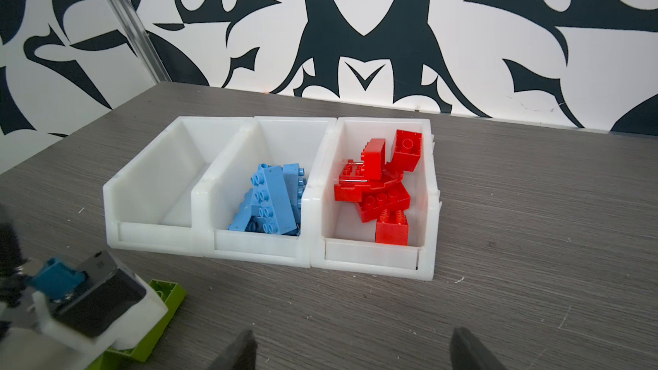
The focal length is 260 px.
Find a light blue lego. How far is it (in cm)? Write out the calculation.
Pixel: (272, 197)
Edges: (262, 164), (281, 233)
Size in the image = sqrt((281 - 262)**2 + (233 - 164)**2) = 72 px
Real size ~ 7.8 cm
Depth = focal length * real size / size in the image = 260 * 7.8 / 72 = 28.2 cm
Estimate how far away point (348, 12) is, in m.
0.485
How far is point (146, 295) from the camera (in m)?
0.155
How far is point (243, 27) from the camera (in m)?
0.575
